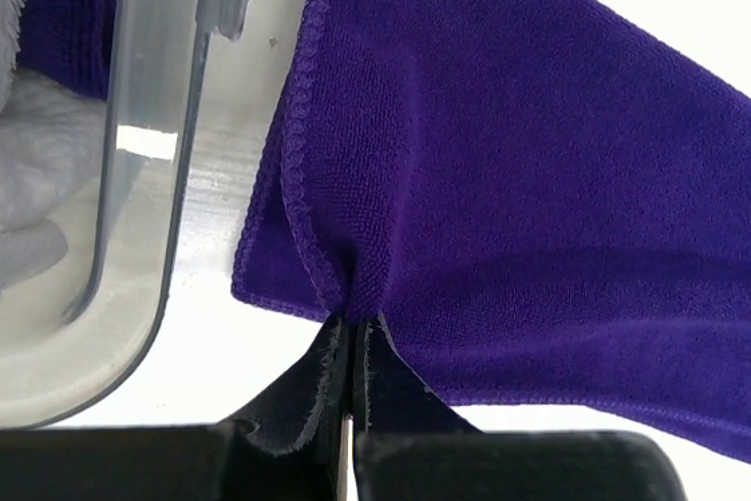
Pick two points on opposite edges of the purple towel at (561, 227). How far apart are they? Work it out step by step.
Physical size ≈ 15.8 cm
Edge pixels: (511, 402), (621, 19)
Apparent size = √((621 − 511)² + (402 − 19)²) = 398 px
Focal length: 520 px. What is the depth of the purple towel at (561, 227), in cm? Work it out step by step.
Distance from the camera = focal length × physical size / apparent size = 520 × 15.8 / 398 = 20.6 cm
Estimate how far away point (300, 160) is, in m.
0.154
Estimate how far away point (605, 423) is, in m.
0.258
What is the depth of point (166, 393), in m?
0.215
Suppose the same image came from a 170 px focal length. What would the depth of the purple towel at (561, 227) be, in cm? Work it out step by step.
Distance from the camera = focal length × physical size / apparent size = 170 × 15.8 / 398 = 6.7 cm
